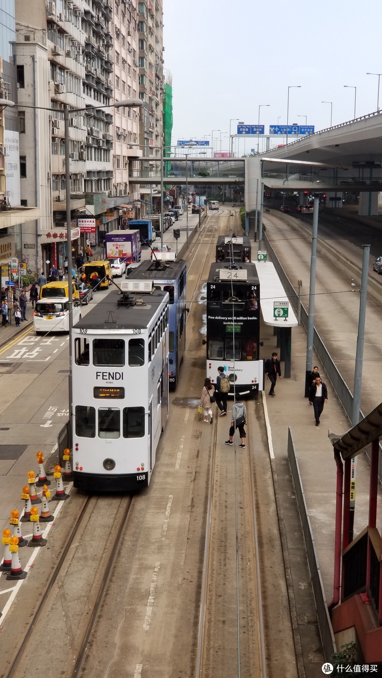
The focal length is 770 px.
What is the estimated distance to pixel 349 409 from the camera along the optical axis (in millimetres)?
21594

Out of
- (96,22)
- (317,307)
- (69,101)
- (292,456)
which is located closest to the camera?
(292,456)

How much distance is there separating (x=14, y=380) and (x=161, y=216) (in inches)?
929

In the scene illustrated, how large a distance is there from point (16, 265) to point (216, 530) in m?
26.7

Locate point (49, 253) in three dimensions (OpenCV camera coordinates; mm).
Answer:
(-10205, -6205, 55312)

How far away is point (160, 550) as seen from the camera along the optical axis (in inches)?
541

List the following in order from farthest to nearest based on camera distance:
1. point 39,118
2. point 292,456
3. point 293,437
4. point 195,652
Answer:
point 39,118, point 293,437, point 292,456, point 195,652

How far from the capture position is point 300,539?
46.6 ft

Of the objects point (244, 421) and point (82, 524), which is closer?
point (82, 524)

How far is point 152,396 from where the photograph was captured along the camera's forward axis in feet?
53.4

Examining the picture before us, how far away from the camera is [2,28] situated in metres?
45.3

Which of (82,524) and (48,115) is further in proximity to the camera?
(48,115)

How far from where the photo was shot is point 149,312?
17.2 meters

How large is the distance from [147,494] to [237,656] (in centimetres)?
626

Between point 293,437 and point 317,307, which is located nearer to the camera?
point 293,437

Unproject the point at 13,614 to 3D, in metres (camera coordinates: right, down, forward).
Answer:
(-2.64, 4.10, 11.41)

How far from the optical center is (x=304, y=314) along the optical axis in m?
35.2

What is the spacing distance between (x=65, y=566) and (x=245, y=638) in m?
3.64

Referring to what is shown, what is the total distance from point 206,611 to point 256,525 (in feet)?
11.3

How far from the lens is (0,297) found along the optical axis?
38.9m

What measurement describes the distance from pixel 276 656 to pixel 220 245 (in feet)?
101

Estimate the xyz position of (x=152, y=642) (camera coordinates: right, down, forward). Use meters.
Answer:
(-0.54, 4.23, 10.68)

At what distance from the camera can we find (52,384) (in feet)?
85.7
